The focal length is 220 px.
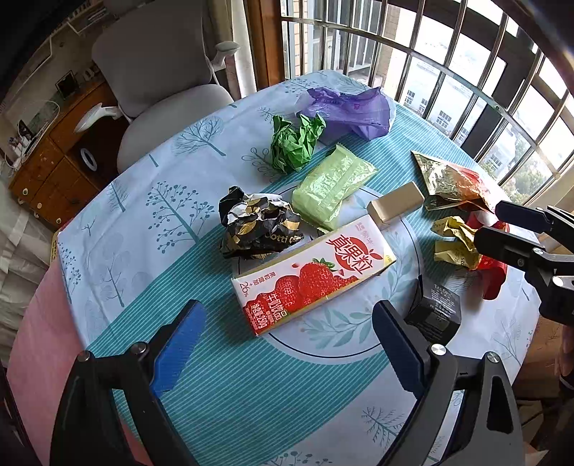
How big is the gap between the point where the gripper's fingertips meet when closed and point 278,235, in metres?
0.067

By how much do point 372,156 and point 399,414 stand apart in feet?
1.039

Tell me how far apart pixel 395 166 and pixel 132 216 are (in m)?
0.366

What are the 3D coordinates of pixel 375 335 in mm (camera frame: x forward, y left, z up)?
(185, -85, -89)

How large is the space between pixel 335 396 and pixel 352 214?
0.190 m

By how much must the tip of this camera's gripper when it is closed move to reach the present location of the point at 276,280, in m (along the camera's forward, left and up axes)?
(0.038, 0.007, 0.005)

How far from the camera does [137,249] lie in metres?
0.230

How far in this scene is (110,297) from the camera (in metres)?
0.205

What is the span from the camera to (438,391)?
0.147 feet

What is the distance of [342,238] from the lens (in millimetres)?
182

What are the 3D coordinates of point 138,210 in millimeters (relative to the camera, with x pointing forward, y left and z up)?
(252, 202, 44)

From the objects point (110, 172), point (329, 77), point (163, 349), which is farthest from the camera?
point (110, 172)

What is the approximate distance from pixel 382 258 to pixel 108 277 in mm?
317

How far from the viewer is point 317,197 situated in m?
0.218

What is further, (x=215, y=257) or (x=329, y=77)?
(x=329, y=77)

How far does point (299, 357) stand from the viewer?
181 mm

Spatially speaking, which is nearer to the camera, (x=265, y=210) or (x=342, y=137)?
(x=265, y=210)

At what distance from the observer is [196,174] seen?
269 mm

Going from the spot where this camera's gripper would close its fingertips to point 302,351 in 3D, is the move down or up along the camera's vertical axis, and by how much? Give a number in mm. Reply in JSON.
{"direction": "down", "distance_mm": 64}

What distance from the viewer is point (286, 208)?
0.642ft

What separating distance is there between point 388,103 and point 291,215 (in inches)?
9.11

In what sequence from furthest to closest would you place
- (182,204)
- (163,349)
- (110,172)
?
(110,172)
(182,204)
(163,349)

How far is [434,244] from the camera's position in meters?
0.217

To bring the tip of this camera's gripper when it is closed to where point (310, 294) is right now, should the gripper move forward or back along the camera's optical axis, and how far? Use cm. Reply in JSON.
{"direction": "forward", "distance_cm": 3.4}

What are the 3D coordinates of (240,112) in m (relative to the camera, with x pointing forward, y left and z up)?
(0.321, 0.076, 0.221)

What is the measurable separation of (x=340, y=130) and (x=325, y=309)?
249 mm

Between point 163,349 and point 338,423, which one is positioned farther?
point 338,423
